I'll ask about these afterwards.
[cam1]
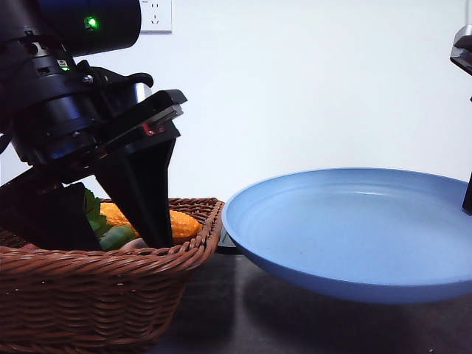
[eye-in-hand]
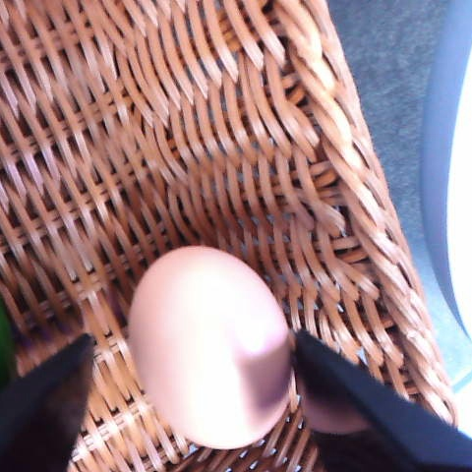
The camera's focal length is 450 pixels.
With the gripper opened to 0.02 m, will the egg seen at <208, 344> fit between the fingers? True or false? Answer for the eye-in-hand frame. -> false
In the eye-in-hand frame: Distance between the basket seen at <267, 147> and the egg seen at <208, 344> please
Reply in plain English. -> Just about 0.053 m.
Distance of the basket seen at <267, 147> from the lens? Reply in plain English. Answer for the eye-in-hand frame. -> Roughly 0.117 m from the viewpoint.
